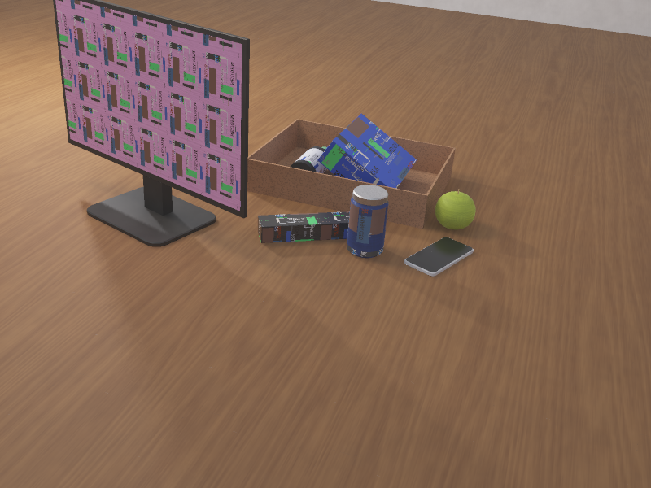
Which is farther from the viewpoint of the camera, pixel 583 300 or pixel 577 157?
pixel 577 157

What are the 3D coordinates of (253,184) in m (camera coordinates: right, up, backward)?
(-0.156, 0.130, -1.573)

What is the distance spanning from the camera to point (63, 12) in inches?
54.56

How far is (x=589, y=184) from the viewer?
5.750 ft

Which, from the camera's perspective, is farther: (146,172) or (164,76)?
(146,172)

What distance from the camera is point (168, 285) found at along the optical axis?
122.9 cm

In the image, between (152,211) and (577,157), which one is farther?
(577,157)

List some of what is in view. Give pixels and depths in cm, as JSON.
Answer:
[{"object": "monitor", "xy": [157, 113], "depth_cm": 132.0}, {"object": "jar", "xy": [367, 221], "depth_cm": 131.6}]

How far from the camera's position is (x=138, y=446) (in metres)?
0.901

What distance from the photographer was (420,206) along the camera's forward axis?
1.462 metres

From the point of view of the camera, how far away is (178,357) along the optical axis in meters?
1.060

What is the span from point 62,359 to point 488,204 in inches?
38.08

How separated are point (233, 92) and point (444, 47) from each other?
1935 mm

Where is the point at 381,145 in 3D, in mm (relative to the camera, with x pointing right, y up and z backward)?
(124, 218, -1612)

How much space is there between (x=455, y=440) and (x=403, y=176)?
0.747m

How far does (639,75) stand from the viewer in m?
2.739

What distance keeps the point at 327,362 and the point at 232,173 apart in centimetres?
38.4

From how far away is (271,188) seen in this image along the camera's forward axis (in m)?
1.562
